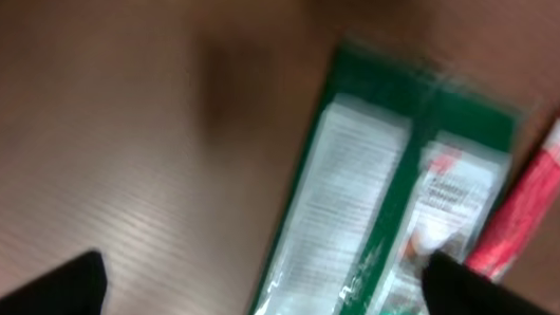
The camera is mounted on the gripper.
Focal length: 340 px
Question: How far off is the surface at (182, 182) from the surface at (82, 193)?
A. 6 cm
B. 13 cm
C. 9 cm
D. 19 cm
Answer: A

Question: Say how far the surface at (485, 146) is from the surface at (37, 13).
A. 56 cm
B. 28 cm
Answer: B

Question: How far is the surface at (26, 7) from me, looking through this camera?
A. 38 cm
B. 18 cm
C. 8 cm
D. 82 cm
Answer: B

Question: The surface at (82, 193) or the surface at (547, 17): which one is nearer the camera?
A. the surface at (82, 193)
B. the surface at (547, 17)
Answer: A

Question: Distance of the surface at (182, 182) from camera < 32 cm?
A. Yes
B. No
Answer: A

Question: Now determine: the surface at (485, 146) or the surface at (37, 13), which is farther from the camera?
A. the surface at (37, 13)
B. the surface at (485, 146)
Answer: B

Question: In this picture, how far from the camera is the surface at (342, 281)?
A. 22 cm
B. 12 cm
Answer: A

